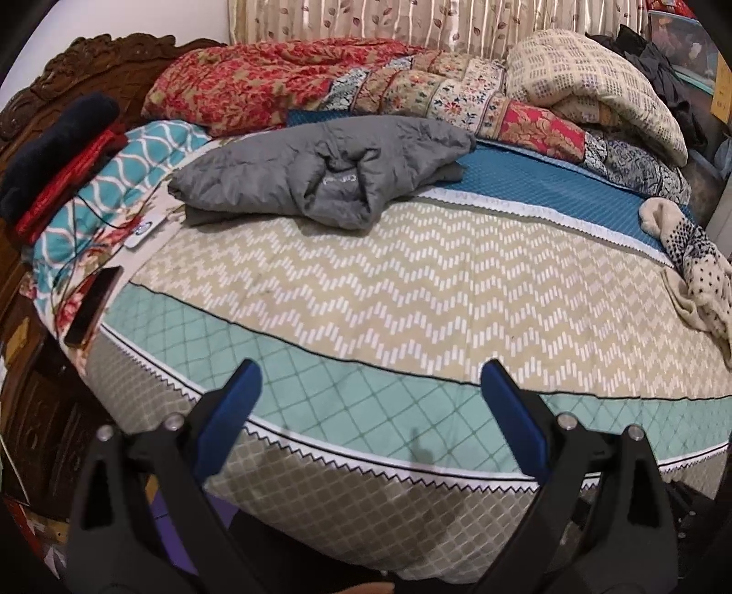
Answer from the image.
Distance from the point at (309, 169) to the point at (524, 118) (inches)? 21.4
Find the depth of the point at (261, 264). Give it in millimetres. 317
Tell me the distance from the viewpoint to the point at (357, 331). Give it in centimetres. 26.4
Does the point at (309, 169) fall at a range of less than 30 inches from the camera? yes
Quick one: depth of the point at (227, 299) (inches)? 11.1
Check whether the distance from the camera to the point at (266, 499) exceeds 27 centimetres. no
